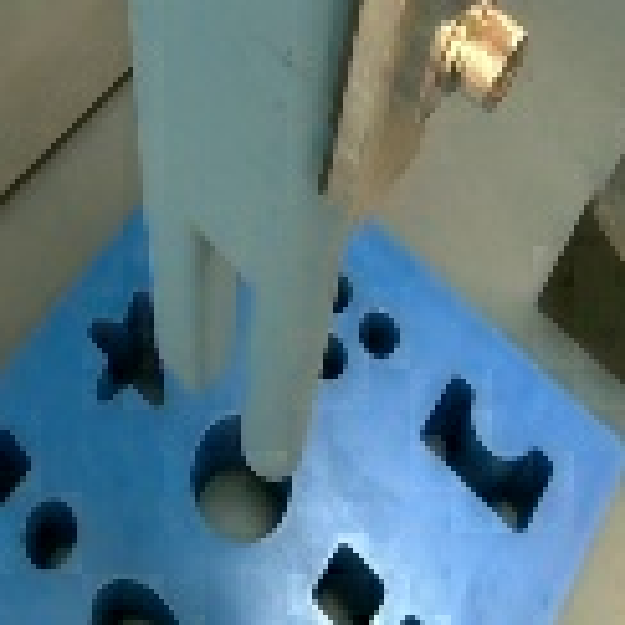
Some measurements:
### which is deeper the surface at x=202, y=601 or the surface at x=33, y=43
surface at x=33, y=43

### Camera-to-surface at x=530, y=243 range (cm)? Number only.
46.9

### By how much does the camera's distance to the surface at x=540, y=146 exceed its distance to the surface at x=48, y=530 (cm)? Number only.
15.1

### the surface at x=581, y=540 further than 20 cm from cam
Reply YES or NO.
YES

